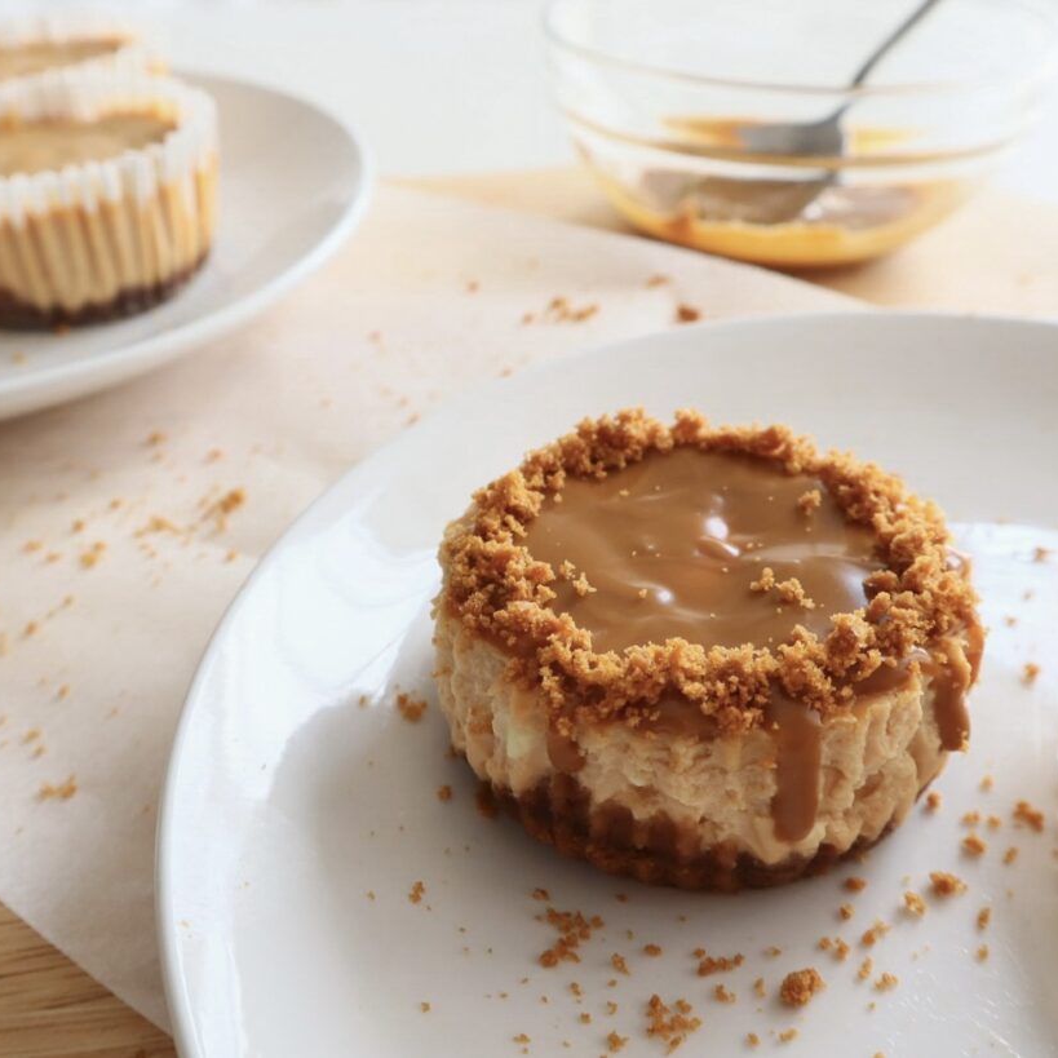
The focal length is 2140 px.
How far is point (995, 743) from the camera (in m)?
0.30
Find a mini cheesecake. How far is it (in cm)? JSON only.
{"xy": [704, 650], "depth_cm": 27.8}
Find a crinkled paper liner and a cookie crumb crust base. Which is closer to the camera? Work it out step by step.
Crinkled paper liner: at (60, 208), depth ≈ 42.3 cm
Cookie crumb crust base: at (650, 842), depth ≈ 28.2 cm
Compare the depths: 28.2 < 42.3
Answer: cookie crumb crust base
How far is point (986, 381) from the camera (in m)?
0.36
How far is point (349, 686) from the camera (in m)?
0.31
